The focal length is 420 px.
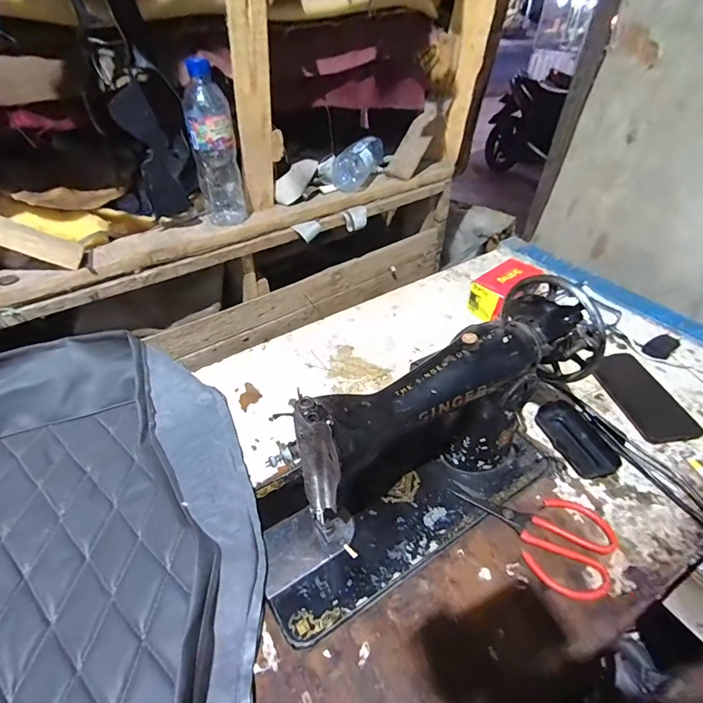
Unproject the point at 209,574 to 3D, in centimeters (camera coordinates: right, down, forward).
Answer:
(-12.3, 19.4, 36.3)

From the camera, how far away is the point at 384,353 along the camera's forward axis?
0.69 meters

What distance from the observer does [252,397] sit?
62.3cm

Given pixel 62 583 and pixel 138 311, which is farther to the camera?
pixel 138 311

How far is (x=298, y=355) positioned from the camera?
2.238 feet

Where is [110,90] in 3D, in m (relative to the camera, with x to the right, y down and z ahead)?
(-0.320, -0.346, 0.555)

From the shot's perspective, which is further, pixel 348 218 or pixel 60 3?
pixel 348 218

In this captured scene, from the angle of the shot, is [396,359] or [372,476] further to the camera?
[396,359]

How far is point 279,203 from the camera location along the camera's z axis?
75.6cm

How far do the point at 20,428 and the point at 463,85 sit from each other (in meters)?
0.98

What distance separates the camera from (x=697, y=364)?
65.8 centimetres

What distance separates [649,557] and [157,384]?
61.6cm

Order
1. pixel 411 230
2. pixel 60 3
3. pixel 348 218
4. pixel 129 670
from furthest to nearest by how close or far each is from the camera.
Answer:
pixel 411 230
pixel 348 218
pixel 60 3
pixel 129 670

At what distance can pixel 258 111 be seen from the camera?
2.082ft

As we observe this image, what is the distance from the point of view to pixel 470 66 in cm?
83.1

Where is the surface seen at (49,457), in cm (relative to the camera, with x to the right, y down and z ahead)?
(-38.3, 13.4, 53.0)

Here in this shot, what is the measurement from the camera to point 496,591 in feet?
1.37

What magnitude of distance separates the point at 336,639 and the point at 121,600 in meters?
0.21

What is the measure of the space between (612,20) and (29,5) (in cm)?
89.3

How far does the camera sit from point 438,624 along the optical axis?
395 mm

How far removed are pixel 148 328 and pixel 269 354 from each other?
208mm

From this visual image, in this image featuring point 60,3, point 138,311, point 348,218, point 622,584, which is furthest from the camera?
point 348,218

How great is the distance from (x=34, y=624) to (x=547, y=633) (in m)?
0.48
